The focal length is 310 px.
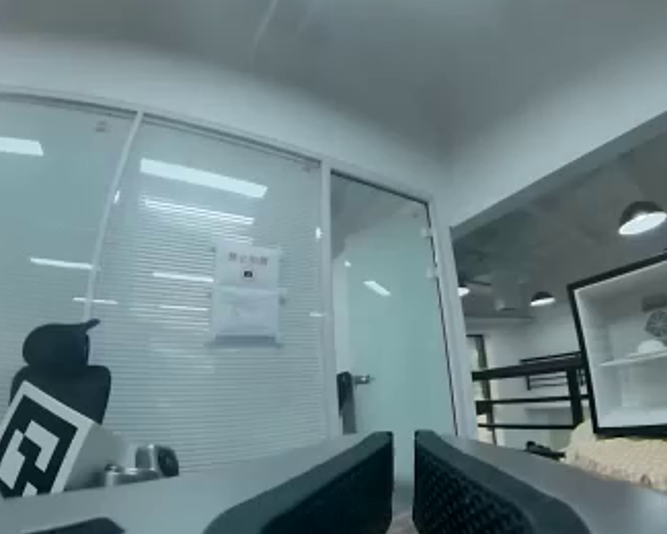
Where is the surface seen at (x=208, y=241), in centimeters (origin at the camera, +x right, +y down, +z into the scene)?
(-62.6, -12.9, 155.6)

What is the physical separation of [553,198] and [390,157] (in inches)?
87.24

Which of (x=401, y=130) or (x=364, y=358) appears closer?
(x=364, y=358)

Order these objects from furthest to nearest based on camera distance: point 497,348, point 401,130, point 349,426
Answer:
point 497,348 → point 401,130 → point 349,426

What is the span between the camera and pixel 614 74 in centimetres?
129.4

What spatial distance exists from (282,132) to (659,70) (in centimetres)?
236.8

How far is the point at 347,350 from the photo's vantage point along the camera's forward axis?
1.81 m

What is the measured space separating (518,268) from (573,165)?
9.953ft

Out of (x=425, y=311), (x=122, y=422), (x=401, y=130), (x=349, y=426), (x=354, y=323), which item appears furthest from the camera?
(x=401, y=130)

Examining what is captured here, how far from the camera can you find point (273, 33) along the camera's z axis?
221.4cm

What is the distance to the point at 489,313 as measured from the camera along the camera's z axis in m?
4.06

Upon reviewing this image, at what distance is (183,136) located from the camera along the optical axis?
5.490ft

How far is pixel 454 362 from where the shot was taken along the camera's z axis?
2.00 metres

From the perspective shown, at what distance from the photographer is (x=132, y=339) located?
1.27 metres

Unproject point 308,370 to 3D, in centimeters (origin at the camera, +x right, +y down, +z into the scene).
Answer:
(-13.5, 52.5, 155.4)

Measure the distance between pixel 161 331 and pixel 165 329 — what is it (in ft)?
0.07

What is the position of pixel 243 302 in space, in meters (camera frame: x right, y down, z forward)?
(-0.444, 0.172, 1.532)

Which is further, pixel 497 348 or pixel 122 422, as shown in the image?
pixel 497 348

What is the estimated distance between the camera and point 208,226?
1581 mm

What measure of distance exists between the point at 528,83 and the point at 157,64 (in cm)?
260.7

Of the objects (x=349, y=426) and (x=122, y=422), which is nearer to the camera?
(x=122, y=422)

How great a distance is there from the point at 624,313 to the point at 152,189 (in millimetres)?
2088

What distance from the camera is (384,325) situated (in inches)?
77.86
